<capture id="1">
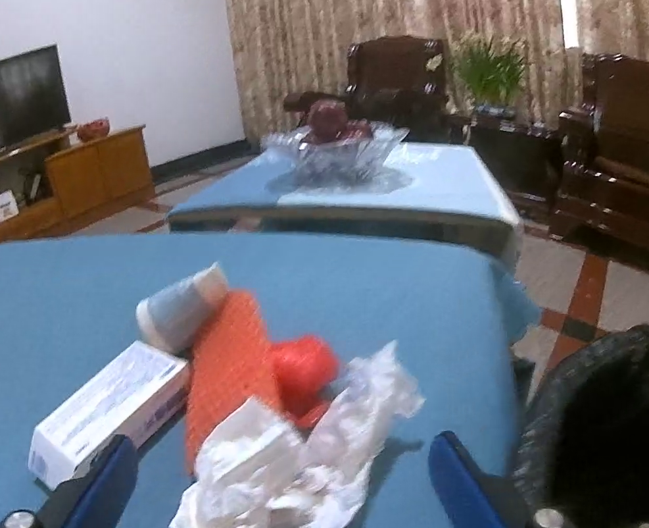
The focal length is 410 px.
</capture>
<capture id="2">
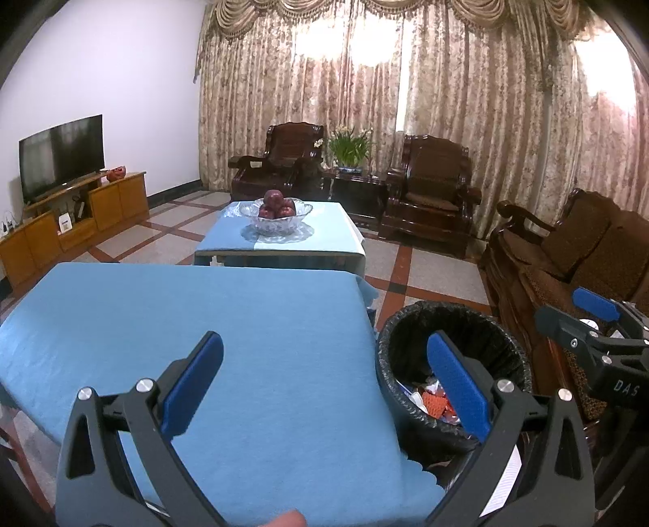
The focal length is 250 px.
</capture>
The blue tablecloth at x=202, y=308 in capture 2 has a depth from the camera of 515 millimetres.
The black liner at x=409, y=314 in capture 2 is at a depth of 499 millimetres.
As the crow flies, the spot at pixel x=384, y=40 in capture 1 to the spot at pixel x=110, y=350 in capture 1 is 2840 millimetres.
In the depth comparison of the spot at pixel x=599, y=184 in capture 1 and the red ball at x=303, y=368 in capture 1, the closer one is the red ball at x=303, y=368 in capture 1.
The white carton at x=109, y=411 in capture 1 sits 208 millimetres from the camera.
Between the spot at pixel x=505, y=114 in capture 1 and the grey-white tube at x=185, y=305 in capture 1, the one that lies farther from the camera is the spot at pixel x=505, y=114 in capture 1.
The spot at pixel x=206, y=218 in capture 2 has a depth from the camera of 2417 millimetres.
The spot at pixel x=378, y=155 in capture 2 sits 2562 millimetres from the camera.
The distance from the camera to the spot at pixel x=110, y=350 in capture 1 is 315 millimetres.
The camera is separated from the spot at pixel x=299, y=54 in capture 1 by 3172 millimetres.
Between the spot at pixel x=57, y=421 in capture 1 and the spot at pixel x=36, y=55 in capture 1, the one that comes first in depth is the spot at pixel x=57, y=421 in capture 1.
